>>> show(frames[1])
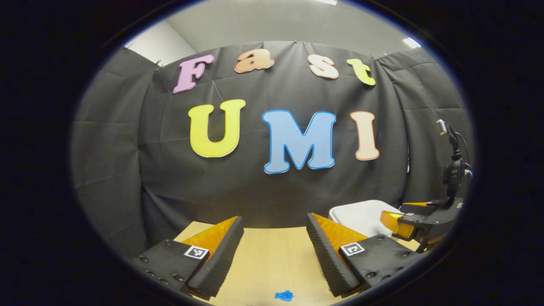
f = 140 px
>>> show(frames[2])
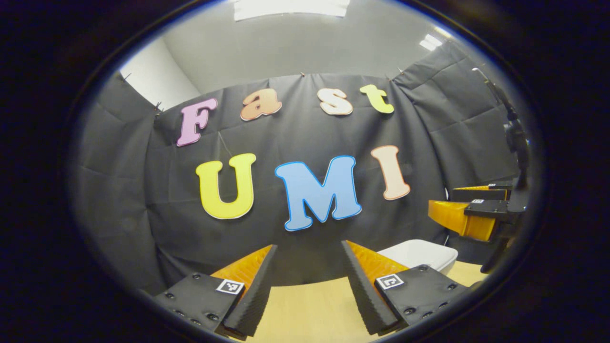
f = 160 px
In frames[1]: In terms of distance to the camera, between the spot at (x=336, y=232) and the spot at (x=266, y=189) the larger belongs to the spot at (x=266, y=189).
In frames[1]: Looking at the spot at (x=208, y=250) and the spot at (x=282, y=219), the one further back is the spot at (x=282, y=219).
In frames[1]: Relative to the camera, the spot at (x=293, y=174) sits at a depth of sixty-nine centimetres.
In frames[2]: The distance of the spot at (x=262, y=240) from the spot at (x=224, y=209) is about twenty-three centimetres.
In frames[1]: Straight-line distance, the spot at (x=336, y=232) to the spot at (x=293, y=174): sixty-one centimetres.
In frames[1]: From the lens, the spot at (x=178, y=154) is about sixty-nine centimetres away.
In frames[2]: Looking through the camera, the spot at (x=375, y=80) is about seventy-nine centimetres away.
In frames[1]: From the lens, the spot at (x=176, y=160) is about sixty-nine centimetres away.
